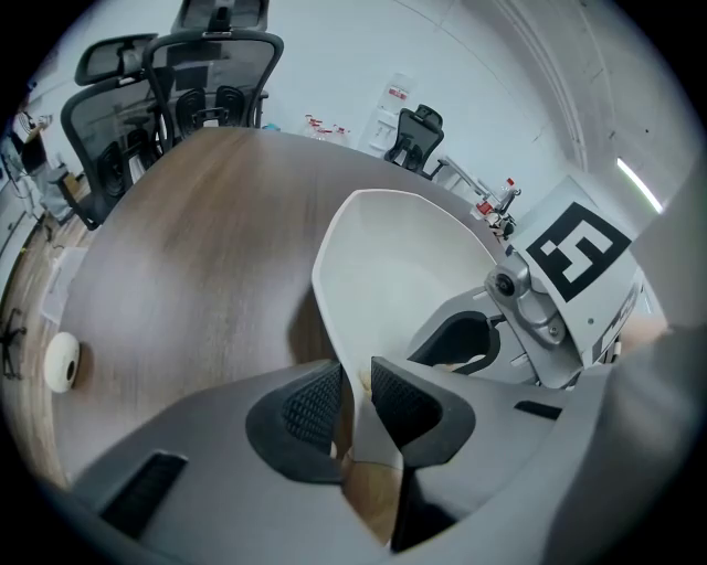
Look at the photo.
Question: what depth is pixel <498, 248> at
Tell me briefly.
Answer: Measured from the camera, pixel <498, 248> is 59.7 cm away.

Question: Let me know the depth of pixel <458, 276>. Tell me briefly.
Answer: Pixel <458, 276> is at a depth of 26.2 cm.

Question: What's the camera depth reading for pixel <482, 257>? Tell me briefly.
Answer: Measured from the camera, pixel <482, 257> is 23.9 cm away.

Question: Tell me how far into the scene pixel <291, 383> sits, measured from the camera. Tell me briefly.
Answer: Pixel <291, 383> appears at a camera distance of 6.2 cm.

Question: How far off is pixel <482, 257> from pixel <231, 160>? Tell me briefly.
Answer: The 3D distance between pixel <231, 160> and pixel <482, 257> comes to 52.0 cm.

Question: How far off is pixel <498, 248> from pixel <458, 276>? Tell me briefly.
Answer: From pixel <458, 276> to pixel <498, 248> it is 57.5 cm.

Question: Report the depth value at pixel <284, 144>. Tell me briefly.
Answer: The estimated depth of pixel <284, 144> from the camera is 35.8 cm.

